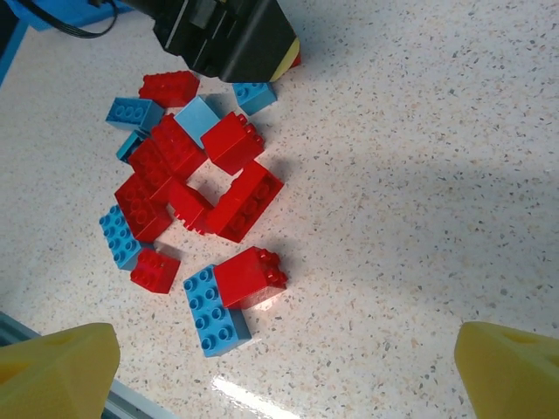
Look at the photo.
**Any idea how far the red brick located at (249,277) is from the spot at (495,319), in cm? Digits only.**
15.5

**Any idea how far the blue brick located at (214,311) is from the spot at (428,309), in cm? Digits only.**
14.9

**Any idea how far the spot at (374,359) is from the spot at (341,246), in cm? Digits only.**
7.8

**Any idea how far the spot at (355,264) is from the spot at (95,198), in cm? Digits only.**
30.7

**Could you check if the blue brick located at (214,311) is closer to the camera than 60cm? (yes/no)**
yes

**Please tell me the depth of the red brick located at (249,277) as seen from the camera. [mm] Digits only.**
241

